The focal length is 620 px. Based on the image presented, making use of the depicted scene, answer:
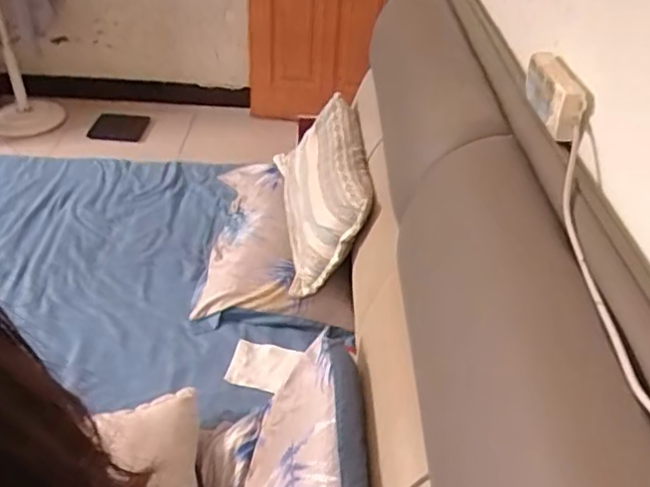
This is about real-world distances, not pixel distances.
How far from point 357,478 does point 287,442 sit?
205mm

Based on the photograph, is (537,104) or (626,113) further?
(626,113)

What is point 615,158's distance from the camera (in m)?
1.361

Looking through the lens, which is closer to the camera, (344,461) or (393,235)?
(344,461)

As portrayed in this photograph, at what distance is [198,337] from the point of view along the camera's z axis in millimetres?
1504

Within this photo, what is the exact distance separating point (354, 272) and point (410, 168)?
0.521 meters

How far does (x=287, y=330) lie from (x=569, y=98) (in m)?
0.877

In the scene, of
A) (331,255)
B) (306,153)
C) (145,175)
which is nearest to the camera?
(331,255)

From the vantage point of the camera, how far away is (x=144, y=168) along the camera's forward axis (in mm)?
2103

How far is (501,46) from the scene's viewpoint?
1290 millimetres

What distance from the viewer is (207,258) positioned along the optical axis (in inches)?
68.17

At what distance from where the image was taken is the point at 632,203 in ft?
4.697

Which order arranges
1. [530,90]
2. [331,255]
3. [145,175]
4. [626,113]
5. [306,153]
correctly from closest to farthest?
1. [530,90]
2. [626,113]
3. [331,255]
4. [306,153]
5. [145,175]

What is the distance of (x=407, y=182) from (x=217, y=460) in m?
1.014

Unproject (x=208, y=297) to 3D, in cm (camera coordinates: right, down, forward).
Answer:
(-29.5, 13.7, 155.5)

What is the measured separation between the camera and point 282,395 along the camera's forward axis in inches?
45.66

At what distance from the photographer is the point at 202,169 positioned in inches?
85.08

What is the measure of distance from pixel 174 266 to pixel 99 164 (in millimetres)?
540

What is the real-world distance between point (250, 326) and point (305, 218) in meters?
0.321

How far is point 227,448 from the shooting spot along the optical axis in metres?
1.152

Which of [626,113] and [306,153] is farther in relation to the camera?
[306,153]

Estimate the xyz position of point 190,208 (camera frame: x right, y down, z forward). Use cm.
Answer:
(-44.9, -11.8, 205.5)

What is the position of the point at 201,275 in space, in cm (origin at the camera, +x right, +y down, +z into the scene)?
(-33.7, 8.8, 167.8)
